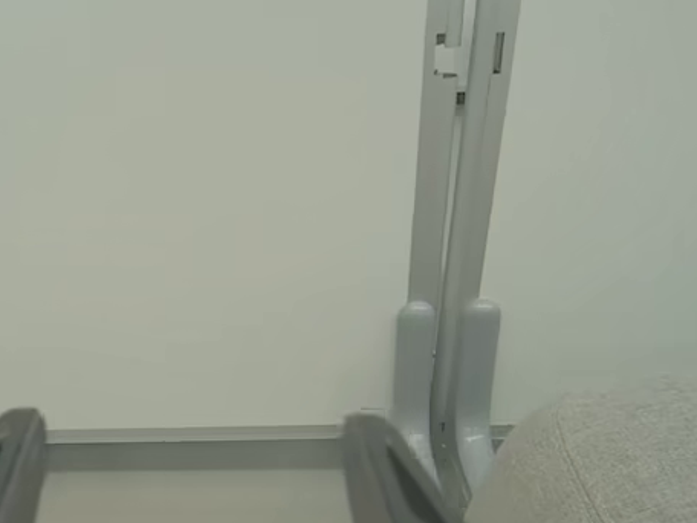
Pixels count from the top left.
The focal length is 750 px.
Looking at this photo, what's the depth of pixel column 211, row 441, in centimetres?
92.6 cm
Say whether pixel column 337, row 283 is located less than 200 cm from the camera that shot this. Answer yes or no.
Yes
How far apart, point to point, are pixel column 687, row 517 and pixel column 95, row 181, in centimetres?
58.9 cm
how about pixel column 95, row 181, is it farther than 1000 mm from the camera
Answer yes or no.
No
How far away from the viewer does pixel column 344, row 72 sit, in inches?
29.4 in
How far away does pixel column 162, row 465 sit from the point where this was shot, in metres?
0.909 m
